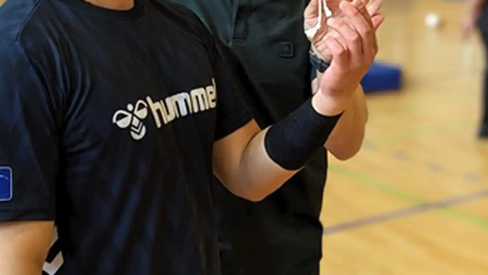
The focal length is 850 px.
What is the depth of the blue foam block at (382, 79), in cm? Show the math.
Opposite edges: (362, 79), (402, 79)
Physical size ≈ 34.8 cm
Size in pixels = 402 − 362 = 40 px
Distance = focal length × physical size / size in pixels = 850 × 34.8 / 40 = 739.5 cm
